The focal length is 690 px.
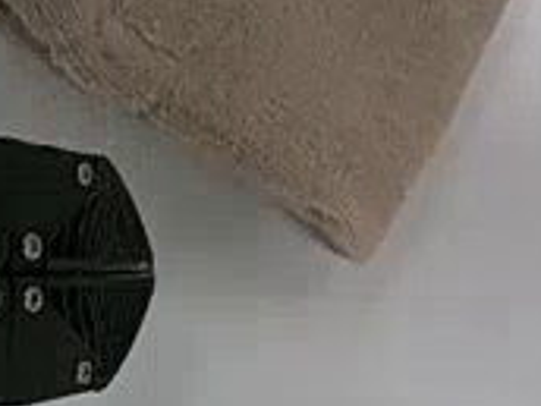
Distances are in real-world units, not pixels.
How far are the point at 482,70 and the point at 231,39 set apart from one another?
0.123 meters

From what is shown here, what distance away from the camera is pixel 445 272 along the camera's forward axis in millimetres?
284

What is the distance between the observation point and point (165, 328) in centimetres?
25.0

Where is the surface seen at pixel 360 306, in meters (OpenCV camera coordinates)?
(0.037, 0.042, 0.272)

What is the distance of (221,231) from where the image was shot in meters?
0.261

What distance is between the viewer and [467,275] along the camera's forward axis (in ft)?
0.941

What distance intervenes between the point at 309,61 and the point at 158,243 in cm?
8.4

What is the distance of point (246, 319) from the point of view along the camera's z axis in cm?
25.9

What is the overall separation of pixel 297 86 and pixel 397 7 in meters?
0.052

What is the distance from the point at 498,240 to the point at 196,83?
147 mm

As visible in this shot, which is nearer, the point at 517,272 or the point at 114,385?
the point at 114,385

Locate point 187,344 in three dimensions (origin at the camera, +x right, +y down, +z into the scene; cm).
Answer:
(-2.9, 5.2, 25.2)

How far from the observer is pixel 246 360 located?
0.257 metres

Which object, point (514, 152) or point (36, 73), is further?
point (514, 152)

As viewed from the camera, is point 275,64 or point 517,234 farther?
point 517,234

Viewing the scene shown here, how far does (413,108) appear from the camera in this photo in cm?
25.9

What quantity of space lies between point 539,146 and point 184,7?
170 millimetres

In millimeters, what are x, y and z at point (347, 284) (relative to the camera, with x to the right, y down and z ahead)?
(31, 33, 272)

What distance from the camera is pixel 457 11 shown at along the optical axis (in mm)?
266

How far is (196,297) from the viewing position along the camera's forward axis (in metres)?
0.255

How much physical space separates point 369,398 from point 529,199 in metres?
0.117
